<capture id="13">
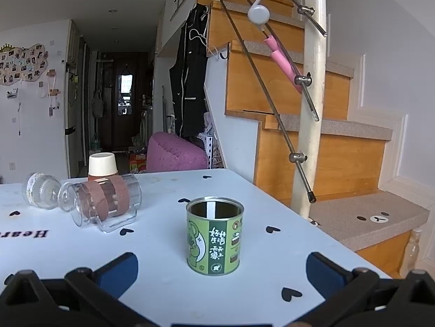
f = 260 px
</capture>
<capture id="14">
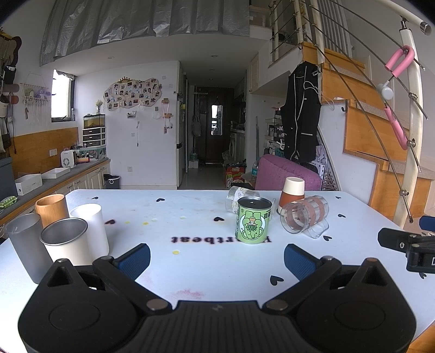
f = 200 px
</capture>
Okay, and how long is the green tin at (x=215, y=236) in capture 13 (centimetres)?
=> about 10.6 centimeters
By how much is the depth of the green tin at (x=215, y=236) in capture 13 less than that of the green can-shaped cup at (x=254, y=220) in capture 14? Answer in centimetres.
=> 9.5 centimeters
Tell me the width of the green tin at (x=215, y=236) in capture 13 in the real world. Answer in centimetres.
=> about 6.9 centimeters
